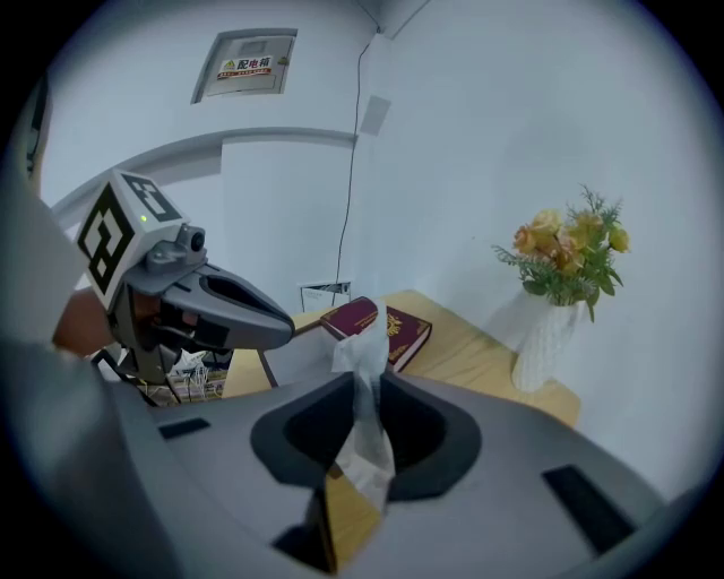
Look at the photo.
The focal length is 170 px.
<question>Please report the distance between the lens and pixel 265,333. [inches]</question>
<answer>Pixel 265,333 sits about 4.6 inches away.</answer>
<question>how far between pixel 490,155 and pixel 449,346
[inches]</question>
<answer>Somewhere around 18.0 inches.</answer>
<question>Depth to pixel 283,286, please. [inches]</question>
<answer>Looks like 34.2 inches.</answer>
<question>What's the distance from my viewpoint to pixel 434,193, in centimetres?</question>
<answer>I'd estimate 47.2 centimetres.</answer>
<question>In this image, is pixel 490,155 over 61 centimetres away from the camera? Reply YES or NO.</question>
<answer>NO</answer>
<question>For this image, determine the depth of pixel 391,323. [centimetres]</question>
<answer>I'd say 37.2 centimetres.</answer>
